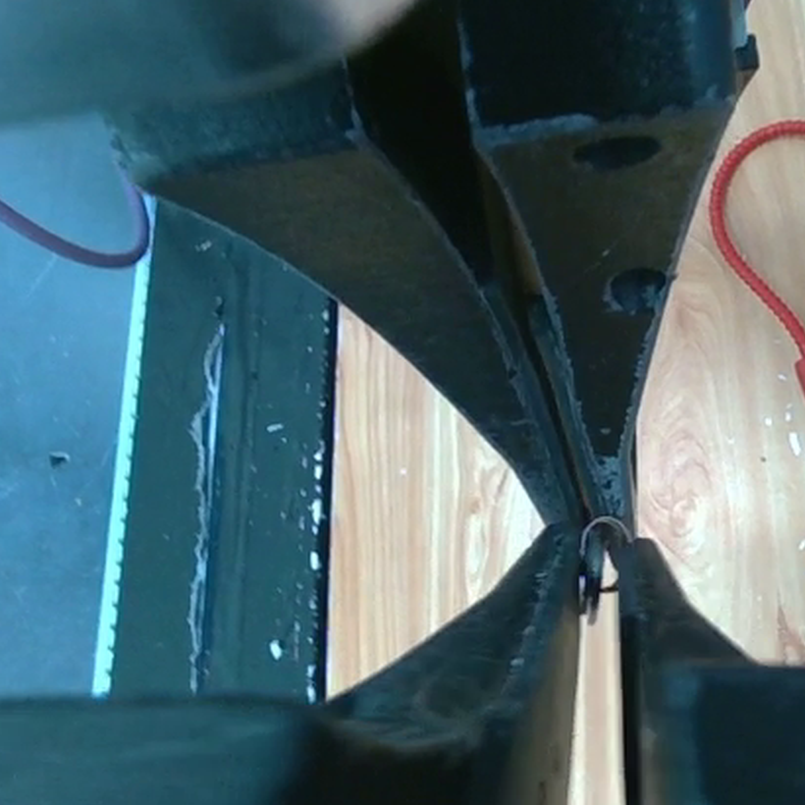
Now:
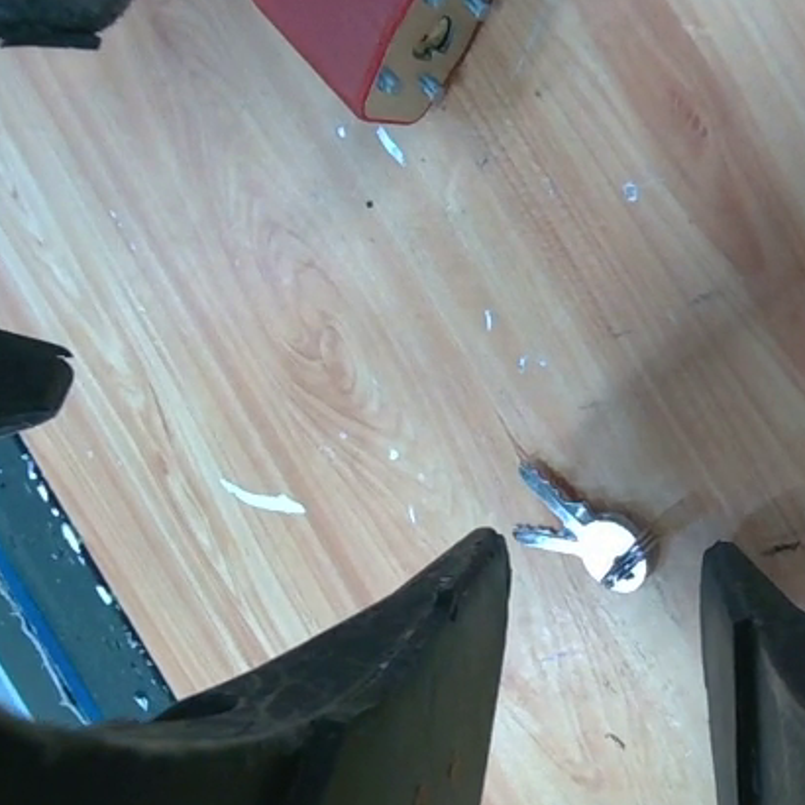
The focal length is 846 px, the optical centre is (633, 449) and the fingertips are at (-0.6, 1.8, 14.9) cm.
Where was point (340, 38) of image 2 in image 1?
out of view
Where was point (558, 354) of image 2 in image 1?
out of view
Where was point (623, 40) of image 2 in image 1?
out of view
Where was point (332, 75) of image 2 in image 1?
out of view
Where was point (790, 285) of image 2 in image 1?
out of view
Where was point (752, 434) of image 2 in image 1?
out of view
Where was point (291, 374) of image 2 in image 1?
[642, 508]
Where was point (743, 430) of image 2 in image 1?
out of view
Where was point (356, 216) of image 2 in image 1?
[750, 460]
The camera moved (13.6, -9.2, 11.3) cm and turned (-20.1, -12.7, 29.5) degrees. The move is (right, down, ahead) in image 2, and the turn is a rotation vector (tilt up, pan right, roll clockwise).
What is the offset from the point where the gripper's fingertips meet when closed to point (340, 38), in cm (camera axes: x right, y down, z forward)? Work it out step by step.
Same point in image 1: out of view, so can't triangulate
Depth by eye ≈ 13.4 cm
Right of the camera = (x - centre x) · depth / focal length = (340 - 633) · 13.4 / 846 = -4.6 cm
Down from the camera = (y - centre y) · depth / focal length = (38 - 449) · 13.4 / 846 = -6.5 cm
From the fingertips = (right, down, depth) - fingertips = (-4.6, -6.5, 13.4) - (-0.6, 1.8, 14.9) = (-4.0, -8.3, -1.5) cm
Would the fingertips close on that exact spot? no
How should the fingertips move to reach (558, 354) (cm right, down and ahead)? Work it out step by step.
Same point in image 1: out of view, so can't triangulate
Depth by eye ≈ 15.6 cm
Right of the camera = (x - centre x) · depth / focal length = (558 - 633) · 15.6 / 846 = -1.4 cm
Down from the camera = (y - centre y) · depth / focal length = (354 - 449) · 15.6 / 846 = -1.8 cm
From the fingertips = (right, down, depth) - fingertips = (-1.4, -1.8, 15.6) - (-0.6, 1.8, 14.9) = (-0.8, -3.6, 0.7) cm
Would the fingertips close on that exact spot? no
